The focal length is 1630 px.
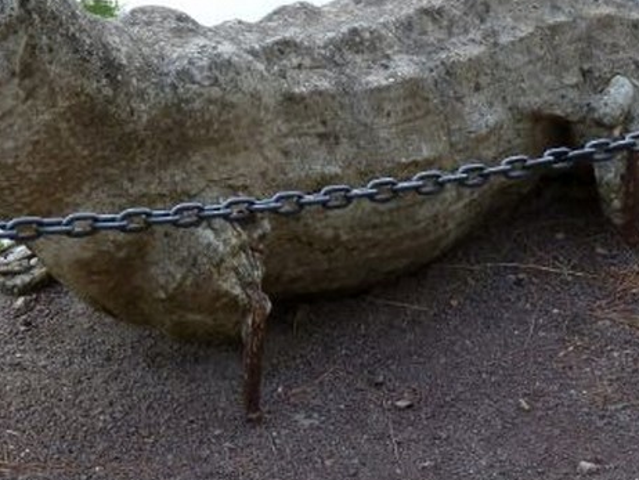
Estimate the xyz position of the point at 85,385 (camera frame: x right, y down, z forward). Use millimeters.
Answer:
(-603, 373, 4204)

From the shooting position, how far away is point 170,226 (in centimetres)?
371

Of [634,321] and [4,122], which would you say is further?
[634,321]

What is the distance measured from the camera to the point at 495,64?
4456mm

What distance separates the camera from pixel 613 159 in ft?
15.5

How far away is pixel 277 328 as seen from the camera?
4.43m

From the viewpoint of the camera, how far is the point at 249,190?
4041 mm

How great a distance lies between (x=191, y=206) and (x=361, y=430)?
3.17 feet

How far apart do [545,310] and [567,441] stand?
0.57 m

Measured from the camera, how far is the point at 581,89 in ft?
15.3

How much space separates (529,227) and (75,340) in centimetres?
138

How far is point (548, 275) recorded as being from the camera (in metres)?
4.61

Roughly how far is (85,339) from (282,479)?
0.80 metres

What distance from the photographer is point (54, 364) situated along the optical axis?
4303 millimetres

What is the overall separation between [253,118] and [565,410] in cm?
106

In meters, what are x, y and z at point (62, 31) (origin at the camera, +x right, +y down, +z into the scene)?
(-0.57, -0.46, 3.56)

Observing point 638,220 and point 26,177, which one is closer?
point 26,177

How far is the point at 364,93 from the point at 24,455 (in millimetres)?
1243

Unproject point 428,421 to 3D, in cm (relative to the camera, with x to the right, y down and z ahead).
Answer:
(27, 45, 407)

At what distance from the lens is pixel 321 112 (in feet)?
13.5

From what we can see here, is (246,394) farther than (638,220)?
No
